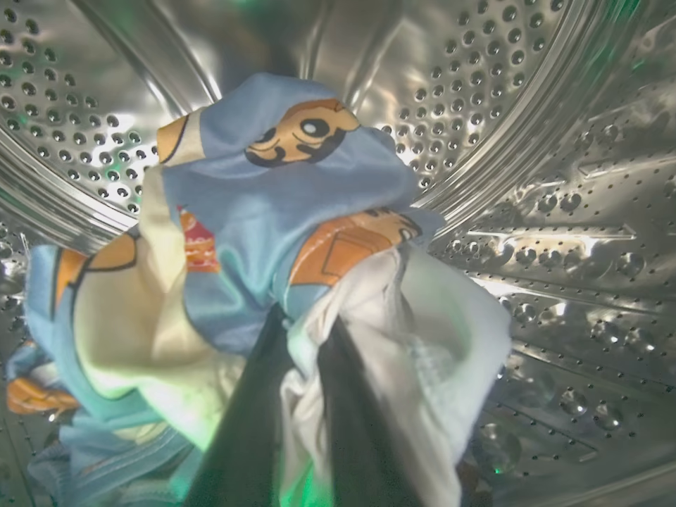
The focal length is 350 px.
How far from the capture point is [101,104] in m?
0.253

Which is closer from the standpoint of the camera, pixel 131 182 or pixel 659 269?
pixel 659 269

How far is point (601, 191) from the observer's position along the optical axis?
0.786 ft

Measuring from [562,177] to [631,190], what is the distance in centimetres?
5.4

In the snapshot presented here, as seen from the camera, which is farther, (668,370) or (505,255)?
(505,255)

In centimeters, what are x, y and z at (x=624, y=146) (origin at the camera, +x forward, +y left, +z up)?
(23.5, -18.7, 7.0)

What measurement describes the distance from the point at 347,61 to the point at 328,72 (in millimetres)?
16

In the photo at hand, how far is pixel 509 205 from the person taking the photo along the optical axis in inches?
11.90

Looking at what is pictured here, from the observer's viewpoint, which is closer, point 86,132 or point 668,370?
point 668,370

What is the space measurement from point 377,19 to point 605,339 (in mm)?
248

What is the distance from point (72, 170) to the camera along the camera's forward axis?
277mm

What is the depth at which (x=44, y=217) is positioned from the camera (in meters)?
0.276

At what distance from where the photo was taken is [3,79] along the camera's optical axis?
23.1 centimetres

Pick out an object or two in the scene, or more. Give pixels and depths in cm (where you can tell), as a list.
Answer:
- perforated steel drum [567, 210]: 25.7 cm
- clothes [284, 184]

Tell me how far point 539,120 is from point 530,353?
189mm

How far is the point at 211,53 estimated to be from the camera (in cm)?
23.4

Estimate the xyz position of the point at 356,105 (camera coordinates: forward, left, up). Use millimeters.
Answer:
(277, -14, 116)

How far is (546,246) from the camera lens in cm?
25.9
